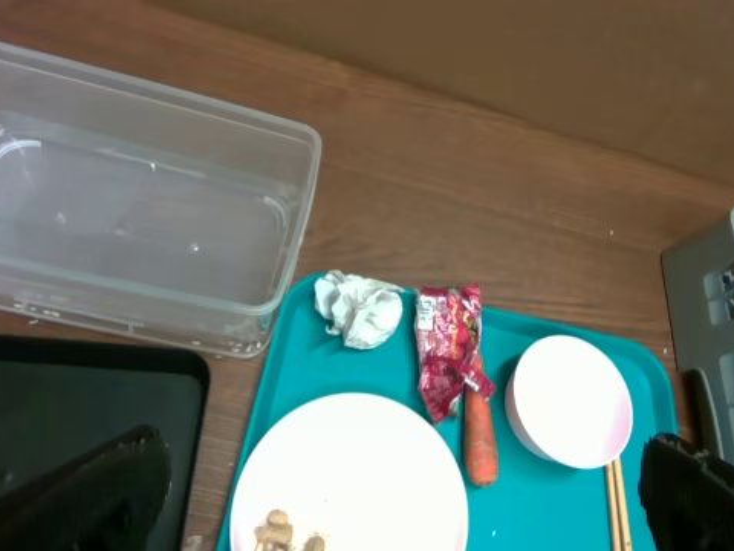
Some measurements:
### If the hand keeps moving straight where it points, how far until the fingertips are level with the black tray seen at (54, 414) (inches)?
8.9 in.

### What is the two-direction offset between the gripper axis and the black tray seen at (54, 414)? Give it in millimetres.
Left 275 mm, down 193 mm.

